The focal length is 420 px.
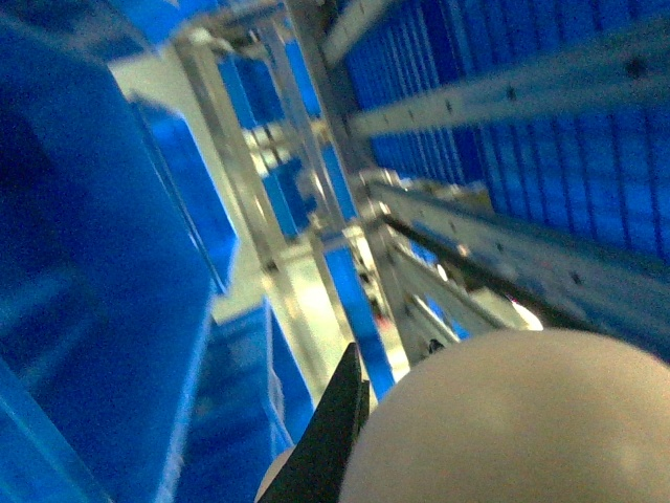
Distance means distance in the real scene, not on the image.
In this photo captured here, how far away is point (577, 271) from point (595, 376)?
1.141 ft

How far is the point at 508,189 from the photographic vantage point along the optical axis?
47.6cm

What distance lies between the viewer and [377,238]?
971 millimetres

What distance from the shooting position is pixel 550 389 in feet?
0.208

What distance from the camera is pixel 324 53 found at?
0.853 m

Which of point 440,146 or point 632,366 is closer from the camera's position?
point 632,366

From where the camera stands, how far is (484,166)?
516mm

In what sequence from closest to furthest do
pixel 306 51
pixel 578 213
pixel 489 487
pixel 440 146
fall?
pixel 489 487, pixel 578 213, pixel 440 146, pixel 306 51

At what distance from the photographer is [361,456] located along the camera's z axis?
0.231ft

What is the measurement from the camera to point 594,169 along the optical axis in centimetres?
34.0

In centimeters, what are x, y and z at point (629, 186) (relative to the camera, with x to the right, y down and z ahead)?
(21.2, -5.6, 31.0)

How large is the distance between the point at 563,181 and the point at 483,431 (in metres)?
0.380

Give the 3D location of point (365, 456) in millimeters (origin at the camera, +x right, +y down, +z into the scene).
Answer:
(3, 33, 70)

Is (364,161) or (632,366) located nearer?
(632,366)

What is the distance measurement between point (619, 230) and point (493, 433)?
1.119ft

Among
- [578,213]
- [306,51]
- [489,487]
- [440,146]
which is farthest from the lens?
[306,51]

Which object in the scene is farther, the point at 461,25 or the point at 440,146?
the point at 440,146

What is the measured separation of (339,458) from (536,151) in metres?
0.407

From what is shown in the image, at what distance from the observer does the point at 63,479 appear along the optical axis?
0.655ft

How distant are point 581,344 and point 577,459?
21 mm

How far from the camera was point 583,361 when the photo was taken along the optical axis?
6.6 cm

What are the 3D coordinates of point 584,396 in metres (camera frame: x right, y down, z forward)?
(0.035, 0.020, 0.061)
